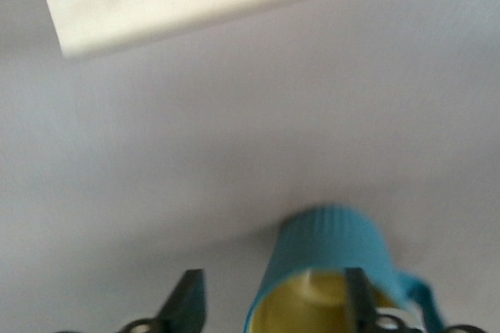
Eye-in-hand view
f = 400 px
Does reaching the handle mean moving the hand left or right?
right
How far from the camera would you say the handle is (m)? Leave out the unit.
0.259
Does pointing the jaws straight at the handle require an upward or a downward shift in the gripper camera image?
down
